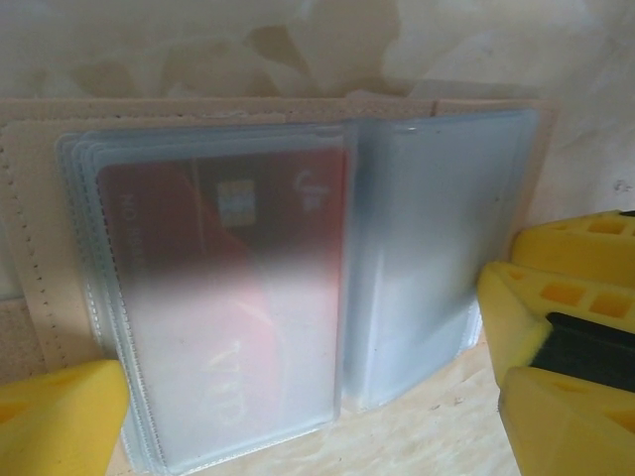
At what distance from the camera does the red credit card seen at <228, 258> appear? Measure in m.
~0.090m.

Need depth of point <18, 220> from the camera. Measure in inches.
~3.1in.

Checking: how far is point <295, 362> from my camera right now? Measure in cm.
~11.2cm.

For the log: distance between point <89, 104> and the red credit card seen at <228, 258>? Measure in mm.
~42mm.

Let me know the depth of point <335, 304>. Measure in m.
~0.111m.

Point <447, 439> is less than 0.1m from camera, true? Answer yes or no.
No.

